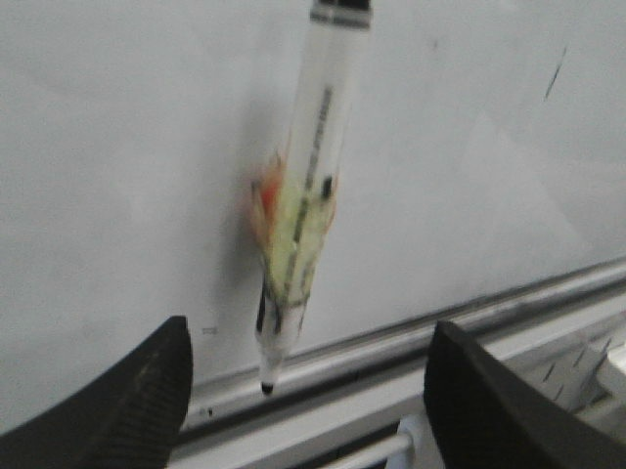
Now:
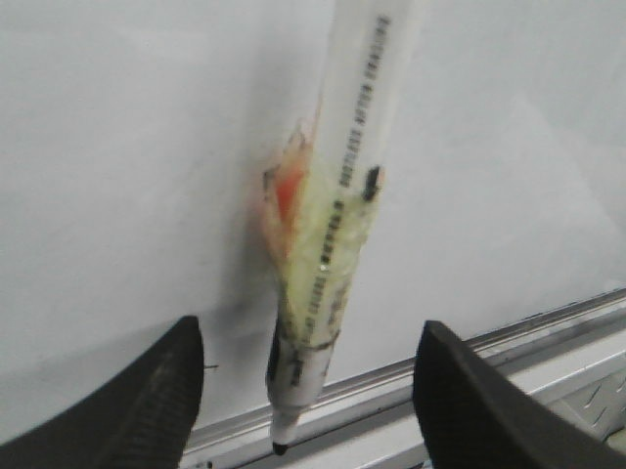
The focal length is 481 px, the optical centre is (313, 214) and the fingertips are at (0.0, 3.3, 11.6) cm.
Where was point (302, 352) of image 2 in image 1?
[282, 309]
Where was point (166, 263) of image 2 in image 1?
[180, 249]
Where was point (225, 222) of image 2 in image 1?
[224, 219]
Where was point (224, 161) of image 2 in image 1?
[223, 177]
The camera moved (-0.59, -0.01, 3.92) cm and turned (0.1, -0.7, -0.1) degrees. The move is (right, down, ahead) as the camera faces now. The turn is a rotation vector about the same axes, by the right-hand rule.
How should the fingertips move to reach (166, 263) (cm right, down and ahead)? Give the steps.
In image 1: (180, 249)
Lens distortion: small
With the camera's turn undone = (180, 249) rotated by (-0.1, 0.7, 0.1) degrees = (186, 250)
Parallax in x = 186 - 166 = 20 px
Pixels from centre = 186 - 313 = -127 px
Depth = (focal length × move right - pixels from centre × move ahead) / parallax = (481 × (-0.59) - (-127) × 3.92) / 20 = (-283.79 - (-497.84)) / 20 = 214.05 / 20 = 10.7 cm
Right of the camera = (x - centre x) × depth / focal length = (166 - 313) × 10.7 / 481 = -3.3 cm
Down from the camera = (y - centre y) × depth / focal length = (263 - 214) × 10.7 / 481 = 1.1 cm
Offset = (right, down, depth) - fingertips = (-3.3, 1.1, 10.7) - (0.0, 3.3, 11.6) = (-3.3, -2.2, -0.9) cm
Would the fingertips close on that exact spot? no
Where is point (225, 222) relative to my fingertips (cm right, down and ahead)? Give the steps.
In image 1: (224, 219)
Lens distortion: small
With the camera's turn undone = (224, 219) rotated by (-0.1, 0.7, 0.1) degrees = (230, 220)
Parallax in x = 230 - 225 = 5 px, too small to triangulate
Depth ≈ 10.4 cm
Right of the camera = (x - centre x) × depth / focal length = (225 - 313) × 10.4 / 481 = -1.9 cm
Down from the camera = (y - centre y) × depth / focal length = (222 - 214) × 10.4 / 481 = 0.2 cm
Offset = (right, down, depth) - fingertips = (-1.9, 0.2, 10.4) - (0.0, 3.3, 11.6) = (-1.9, -3.1, -1.2) cm
Would the fingertips close on that exact spot? no
